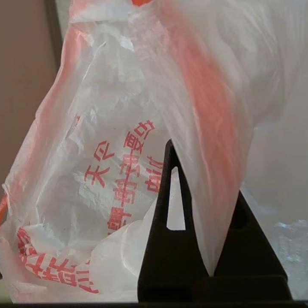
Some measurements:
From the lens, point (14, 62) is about 29 inches away.
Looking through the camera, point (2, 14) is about 28 inches away.
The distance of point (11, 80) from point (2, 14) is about 6 inches.
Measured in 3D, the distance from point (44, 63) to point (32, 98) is 4 inches.
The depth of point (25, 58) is 30 inches.
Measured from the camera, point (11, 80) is 29 inches away.
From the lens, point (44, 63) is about 32 inches away.
